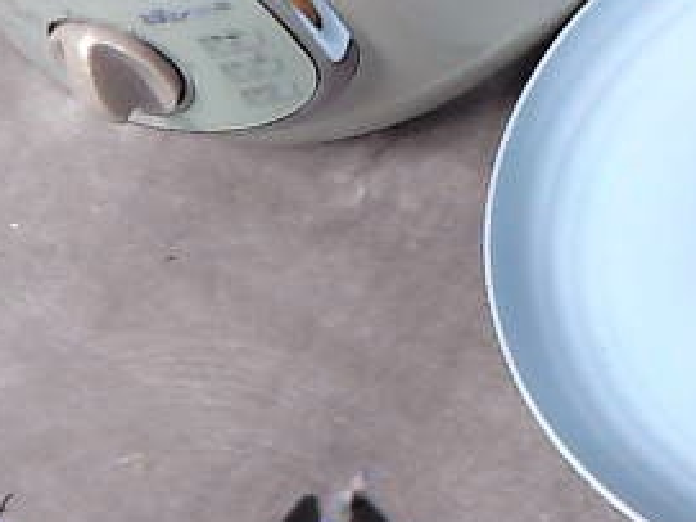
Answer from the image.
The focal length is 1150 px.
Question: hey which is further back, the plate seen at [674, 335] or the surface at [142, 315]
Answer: The surface at [142, 315].

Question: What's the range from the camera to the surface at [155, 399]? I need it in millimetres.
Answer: 383 millimetres.

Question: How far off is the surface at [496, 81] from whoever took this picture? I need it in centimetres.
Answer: 37.1 centimetres.

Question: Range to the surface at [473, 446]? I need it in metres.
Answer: 0.331 metres.

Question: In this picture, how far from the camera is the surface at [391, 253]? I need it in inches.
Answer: 14.4 inches.

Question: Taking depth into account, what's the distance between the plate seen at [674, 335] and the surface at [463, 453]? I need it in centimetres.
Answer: 6.7 centimetres.

